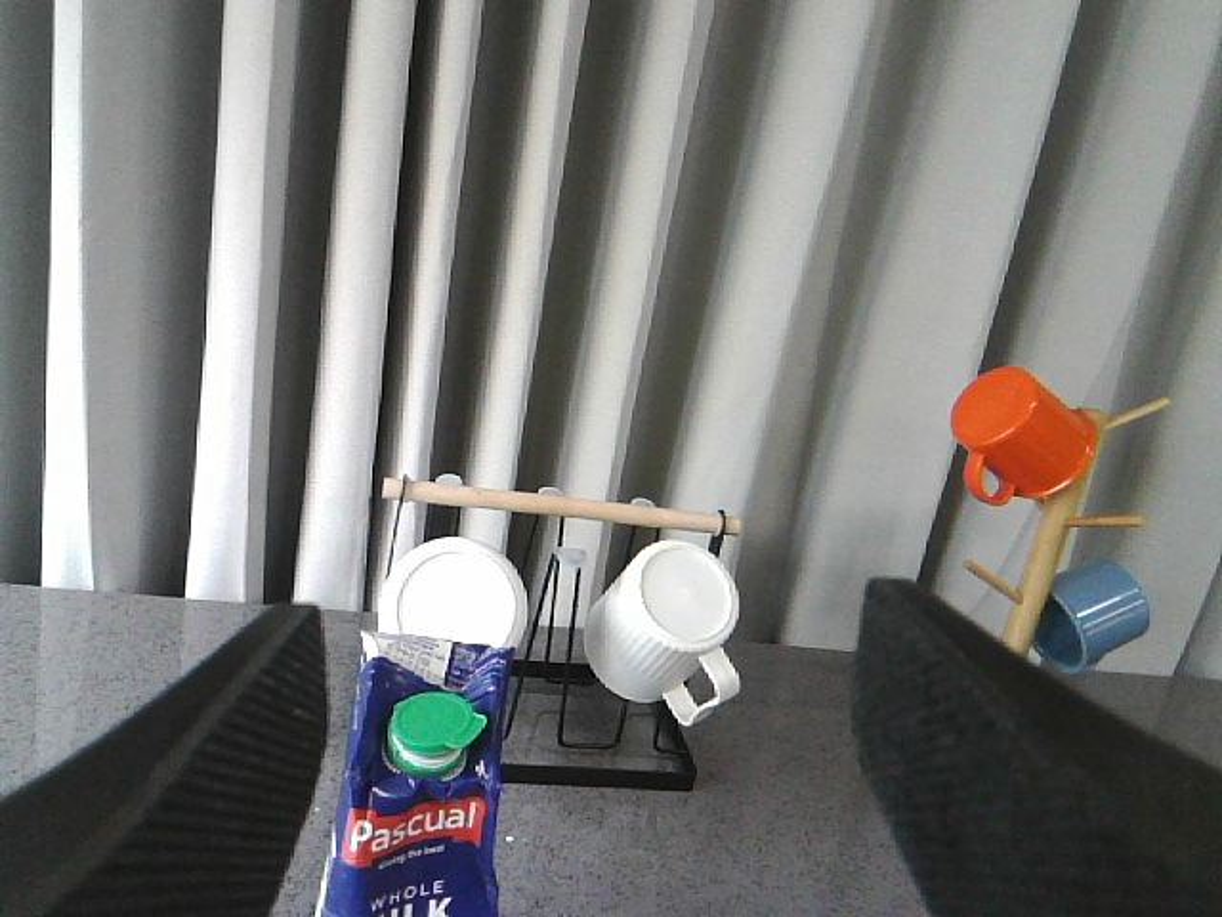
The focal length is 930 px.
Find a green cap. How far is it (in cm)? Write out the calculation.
Pixel: (434, 725)
Edges: (388, 733), (478, 733)
Size in the image = 478 - 388 = 90 px
True size: about 3.3 cm
Depth = focal length * true size / size in the image = 930 * 3.3 / 90 = 34.1 cm
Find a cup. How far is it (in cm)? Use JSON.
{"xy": [663, 619], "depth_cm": 58.8}
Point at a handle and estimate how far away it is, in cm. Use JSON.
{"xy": [718, 669], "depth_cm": 58.8}
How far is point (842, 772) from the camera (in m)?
0.705
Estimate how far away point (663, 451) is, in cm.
84.1
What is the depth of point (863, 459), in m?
0.841
